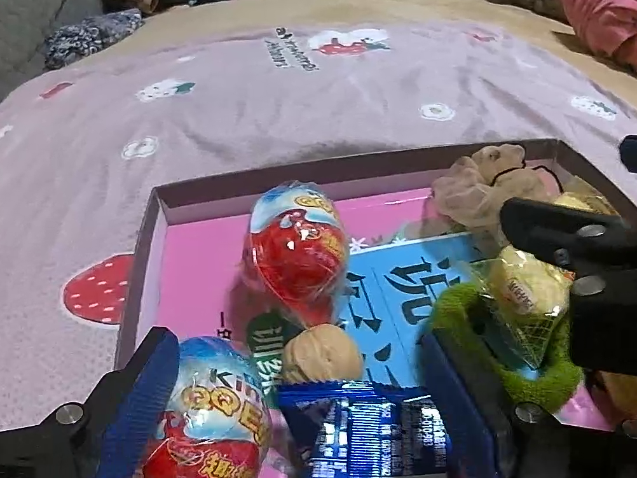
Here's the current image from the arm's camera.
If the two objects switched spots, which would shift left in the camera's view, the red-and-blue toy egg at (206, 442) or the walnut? the walnut
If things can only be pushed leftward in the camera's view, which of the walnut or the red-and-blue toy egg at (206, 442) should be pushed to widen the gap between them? the red-and-blue toy egg
